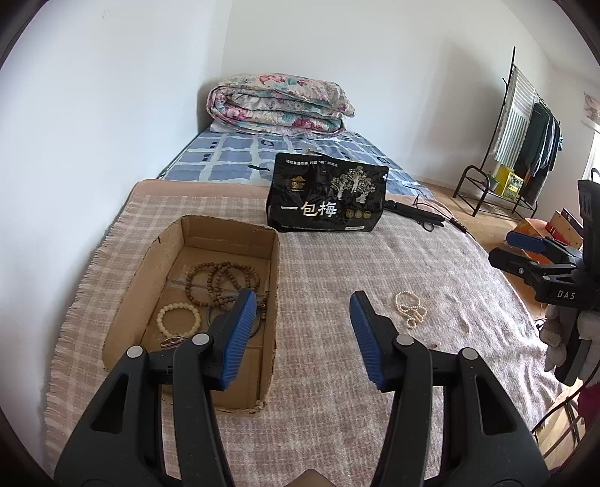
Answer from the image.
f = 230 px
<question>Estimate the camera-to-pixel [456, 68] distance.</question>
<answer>Around 125.0 cm</answer>
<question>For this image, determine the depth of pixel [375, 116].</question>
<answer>Around 153.5 cm</answer>
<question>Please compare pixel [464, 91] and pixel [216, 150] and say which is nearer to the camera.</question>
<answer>Pixel [216, 150]</answer>
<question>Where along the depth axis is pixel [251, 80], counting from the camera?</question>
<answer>Around 88.7 cm</answer>
